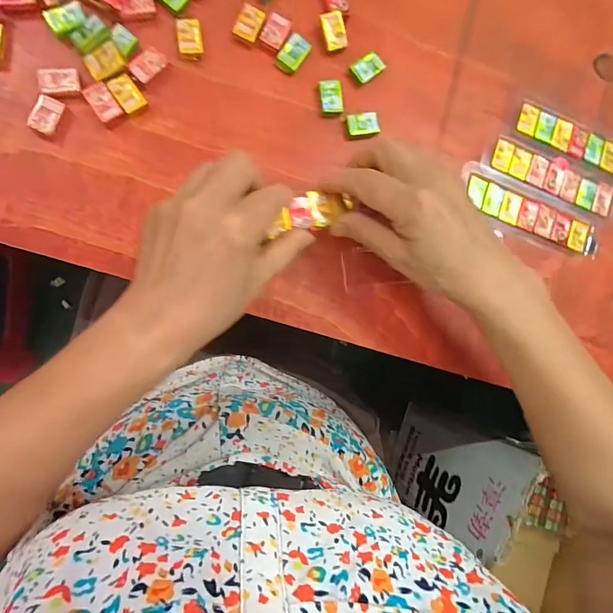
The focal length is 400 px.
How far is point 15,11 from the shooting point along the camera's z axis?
28.3 centimetres

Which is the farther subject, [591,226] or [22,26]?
[591,226]

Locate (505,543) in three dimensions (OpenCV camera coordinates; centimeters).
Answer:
(19.5, 23.2, 39.4)

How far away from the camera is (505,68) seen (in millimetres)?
350

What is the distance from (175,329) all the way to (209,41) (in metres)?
0.230

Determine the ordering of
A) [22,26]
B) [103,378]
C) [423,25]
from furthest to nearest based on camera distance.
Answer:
[423,25] > [22,26] > [103,378]

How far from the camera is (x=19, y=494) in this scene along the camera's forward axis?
21.6cm

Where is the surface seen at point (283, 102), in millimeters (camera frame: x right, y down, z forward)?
(-18, -163, 322)

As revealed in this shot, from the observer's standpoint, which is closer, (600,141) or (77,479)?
(77,479)

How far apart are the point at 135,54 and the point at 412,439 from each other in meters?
0.598

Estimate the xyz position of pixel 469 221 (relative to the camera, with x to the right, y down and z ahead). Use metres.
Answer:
(0.098, -0.051, 0.243)

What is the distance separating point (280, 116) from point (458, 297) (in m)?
0.200

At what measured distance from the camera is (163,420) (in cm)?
32.8

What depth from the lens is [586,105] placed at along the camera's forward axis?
0.359 meters

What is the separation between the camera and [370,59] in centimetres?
32.1

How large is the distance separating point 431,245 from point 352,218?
6.4 centimetres

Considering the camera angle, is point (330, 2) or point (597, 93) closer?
point (330, 2)

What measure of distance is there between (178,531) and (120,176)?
239 mm

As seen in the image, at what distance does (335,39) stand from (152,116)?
6.04 inches

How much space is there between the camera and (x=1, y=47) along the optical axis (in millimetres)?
285

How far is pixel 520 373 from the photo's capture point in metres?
0.263

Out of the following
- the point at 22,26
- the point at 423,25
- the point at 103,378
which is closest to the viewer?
the point at 103,378

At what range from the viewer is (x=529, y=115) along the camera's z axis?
34.5cm
